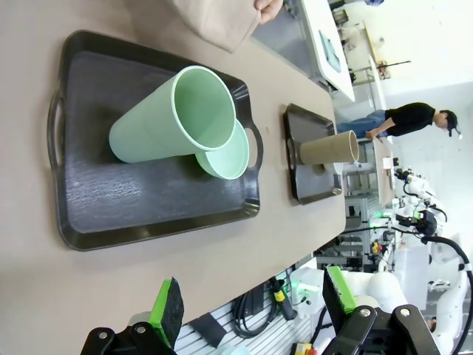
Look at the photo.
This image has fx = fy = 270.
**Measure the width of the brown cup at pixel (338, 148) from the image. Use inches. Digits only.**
2.7

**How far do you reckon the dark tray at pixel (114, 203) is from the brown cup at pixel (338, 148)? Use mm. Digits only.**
568

